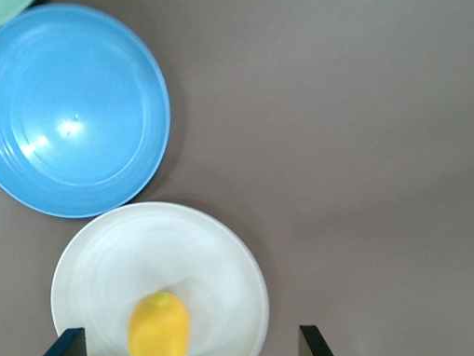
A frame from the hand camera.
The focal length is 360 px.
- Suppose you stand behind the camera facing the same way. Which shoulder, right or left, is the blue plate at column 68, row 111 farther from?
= right
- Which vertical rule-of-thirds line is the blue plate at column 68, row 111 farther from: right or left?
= right
